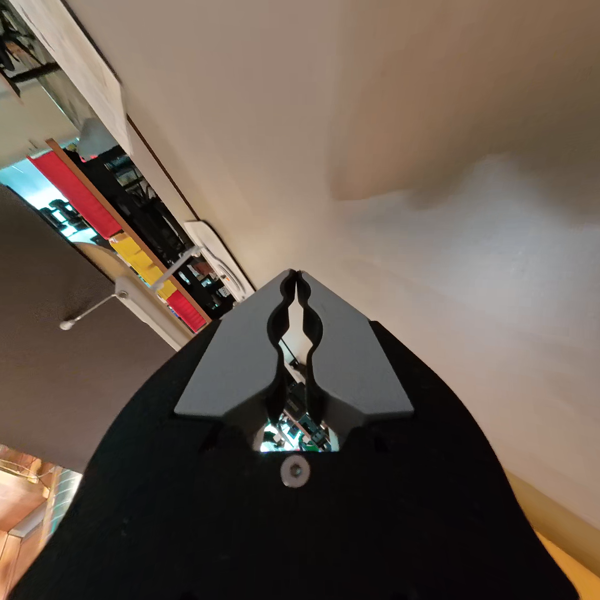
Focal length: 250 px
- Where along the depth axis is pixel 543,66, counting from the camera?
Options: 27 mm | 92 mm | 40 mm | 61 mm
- 61 mm
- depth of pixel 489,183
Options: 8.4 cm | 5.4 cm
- 8.4 cm
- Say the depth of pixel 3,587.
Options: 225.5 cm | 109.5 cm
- 225.5 cm
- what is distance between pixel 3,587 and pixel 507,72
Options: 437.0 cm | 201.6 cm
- 437.0 cm
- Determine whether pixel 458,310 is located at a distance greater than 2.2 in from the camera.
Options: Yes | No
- Yes
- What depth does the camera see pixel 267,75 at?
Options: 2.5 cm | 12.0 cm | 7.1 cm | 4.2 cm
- 12.0 cm
